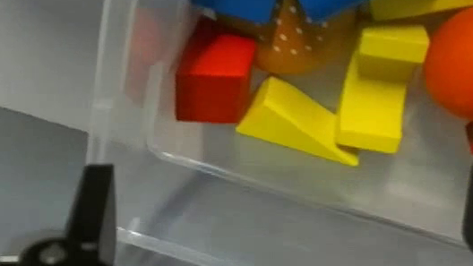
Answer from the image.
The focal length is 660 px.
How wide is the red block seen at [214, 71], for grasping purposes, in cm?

3.4 centimeters

